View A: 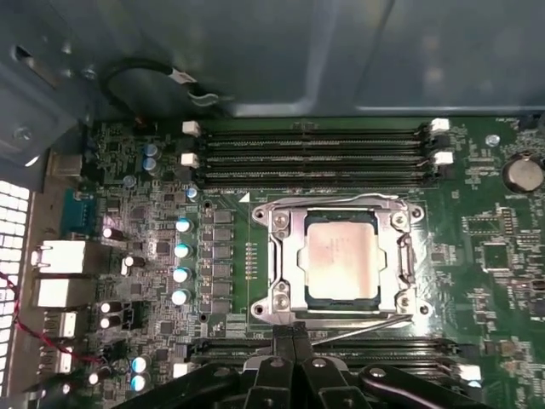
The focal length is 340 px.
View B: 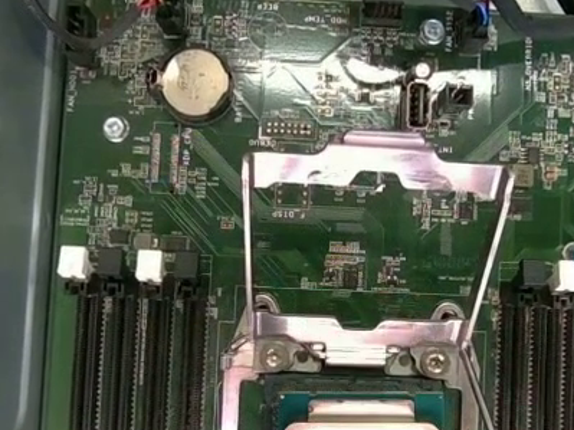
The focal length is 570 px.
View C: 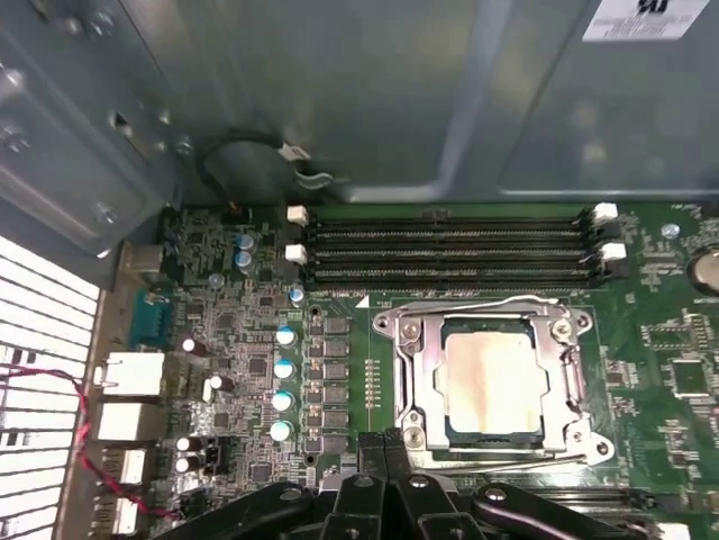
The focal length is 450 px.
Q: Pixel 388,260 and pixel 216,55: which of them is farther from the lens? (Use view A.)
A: pixel 388,260
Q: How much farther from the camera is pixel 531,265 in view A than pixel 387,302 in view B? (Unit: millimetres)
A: 26
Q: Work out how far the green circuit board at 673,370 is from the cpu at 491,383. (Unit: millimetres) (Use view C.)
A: 86
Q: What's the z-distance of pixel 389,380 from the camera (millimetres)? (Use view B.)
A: 161
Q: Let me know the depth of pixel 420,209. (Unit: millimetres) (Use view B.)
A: 171
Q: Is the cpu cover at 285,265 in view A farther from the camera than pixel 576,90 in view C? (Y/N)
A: Y
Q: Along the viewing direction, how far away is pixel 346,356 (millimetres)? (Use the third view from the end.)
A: 184
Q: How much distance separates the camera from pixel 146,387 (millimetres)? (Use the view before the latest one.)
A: 167
